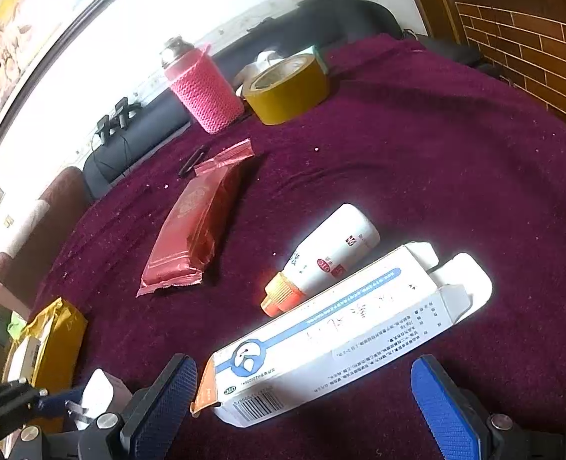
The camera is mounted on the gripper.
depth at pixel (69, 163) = 1734 millimeters
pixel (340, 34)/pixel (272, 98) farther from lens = pixel (340, 34)
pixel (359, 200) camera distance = 201 millimeters
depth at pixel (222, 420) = 137 millimeters
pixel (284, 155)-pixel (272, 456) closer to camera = pixel (272, 456)
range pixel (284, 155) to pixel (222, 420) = 246 millimeters
